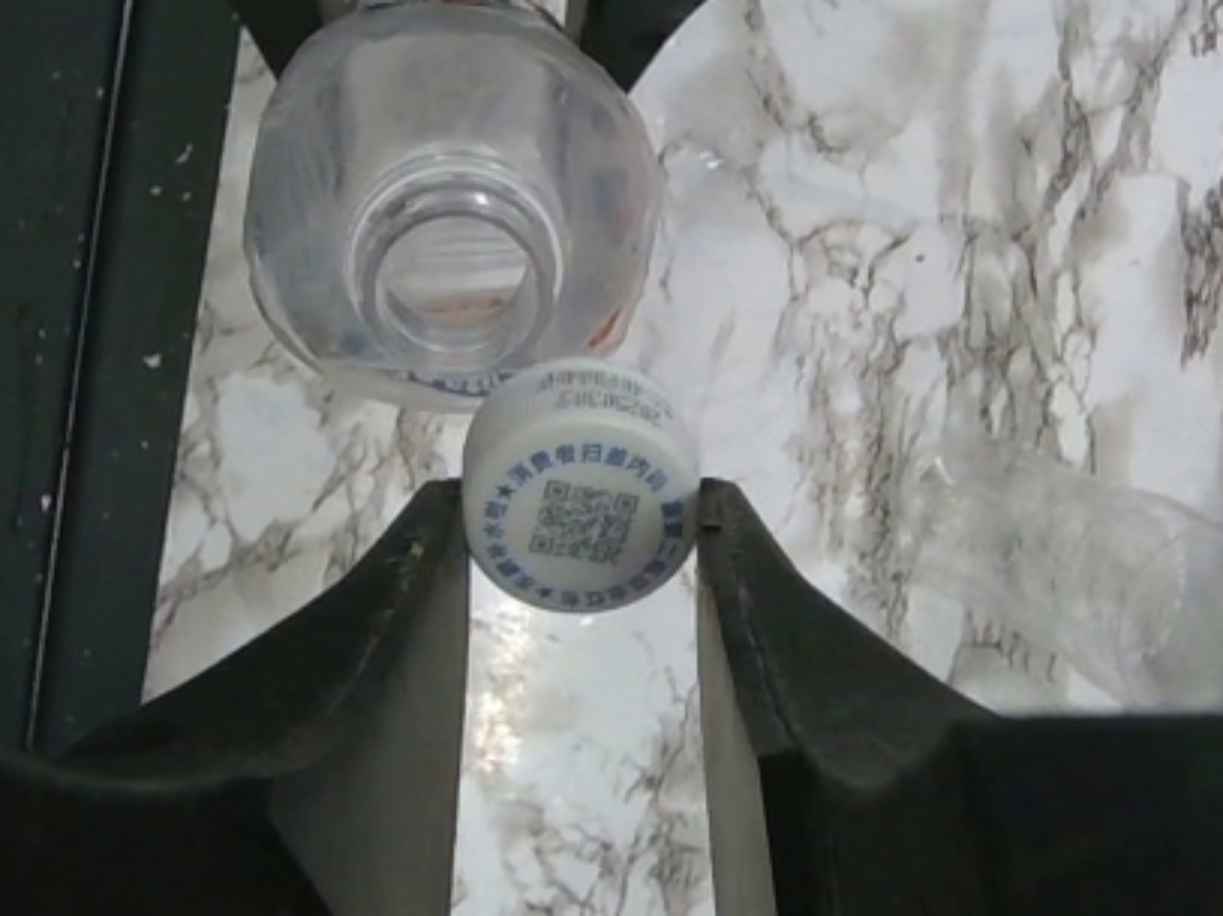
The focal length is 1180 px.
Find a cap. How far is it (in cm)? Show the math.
Position in the image: (578, 464)
Edges: (581, 361), (581, 611)
Apparent size = 611 - 361 = 250 px
Actual size ≈ 3.1 cm
Depth = focal length × actual size / apparent size = 1180 × 3.1 / 250 = 14.6 cm
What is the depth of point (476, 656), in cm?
12.0
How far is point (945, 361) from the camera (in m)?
0.454
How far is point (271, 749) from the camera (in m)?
0.069
